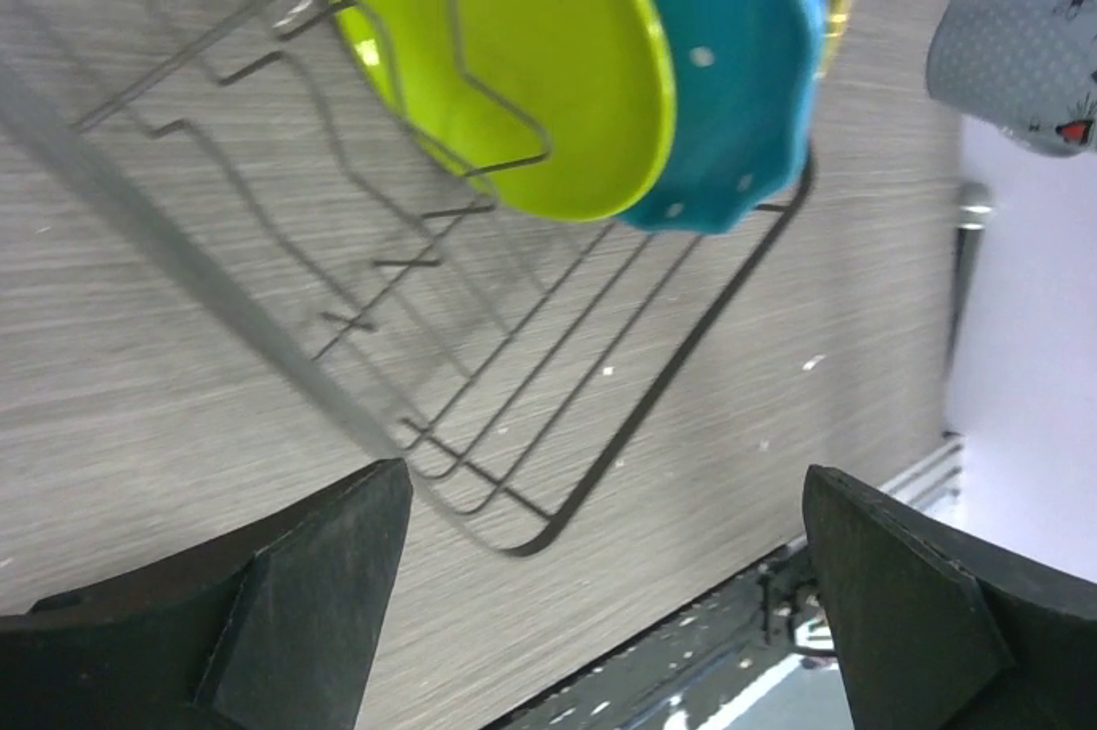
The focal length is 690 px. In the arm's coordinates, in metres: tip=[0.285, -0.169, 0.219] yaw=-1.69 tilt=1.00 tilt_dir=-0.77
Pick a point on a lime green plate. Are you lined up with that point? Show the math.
Lime green plate: pixel (571, 56)
Going straight down, the gripper lands at: (283, 378)
Gap right in the image: about 0.062 m
Gap up in the image: about 0.117 m
Image right, in the arm's axes = (cos(yaw), sin(yaw)) = (cos(-1.69), sin(-1.69)) = (-0.119, -0.993)
Image up, in the arm's axes = (-sin(yaw), cos(yaw)) = (0.993, -0.119)
Move = gap right * image right + gap up * image up = 0.062 * (-0.119, -0.993) + 0.117 * (0.993, -0.119) = (0.109, -0.075) m
Target = tip + move = (0.285, -0.169) + (0.109, -0.075) = (0.394, -0.244) m
Length of the move = sqrt(0.109^2 + (-0.075)^2) = 0.132 m
Lined up (within 0.02 m)? 0.132 >= 0.02, so no
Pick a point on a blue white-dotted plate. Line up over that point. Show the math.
Blue white-dotted plate: pixel (743, 48)
Going straight down, the gripper lands at: (283, 378)
Gap right in the image: about 0.096 m
Gap up in the image: about 0.115 m
Image right, in the arm's axes = (cos(yaw), sin(yaw)) = (cos(-1.69), sin(-1.69)) = (-0.119, -0.993)
Image up, in the arm's axes = (-sin(yaw), cos(yaw)) = (0.993, -0.119)
Move = gap right * image right + gap up * image up = 0.096 * (-0.119, -0.993) + 0.115 * (0.993, -0.119) = (0.103, -0.109) m
Target = tip + move = (0.285, -0.169) + (0.103, -0.109) = (0.388, -0.278) m
Length of the move = sqrt(0.103^2 + (-0.109)^2) = 0.150 m
Lined up before moving (within 0.02 m)? 0.150 >= 0.02, so no
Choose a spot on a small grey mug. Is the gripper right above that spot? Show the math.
Small grey mug: pixel (1040, 64)
Going straight down, the gripper lands at: (283, 378)
Gap right in the image: about 0.235 m
Gap up in the image: about 0.130 m
Image right, in the arm's axes = (cos(yaw), sin(yaw)) = (cos(-1.69), sin(-1.69)) = (-0.119, -0.993)
Image up, in the arm's axes = (-sin(yaw), cos(yaw)) = (0.993, -0.119)
Move = gap right * image right + gap up * image up = 0.235 * (-0.119, -0.993) + 0.130 * (0.993, -0.119) = (0.101, -0.249) m
Target = tip + move = (0.285, -0.169) + (0.101, -0.249) = (0.386, -0.418) m
Length of the move = sqrt(0.101^2 + (-0.249)^2) = 0.269 m
Lined up (within 0.02 m)? 0.269 >= 0.02, so no
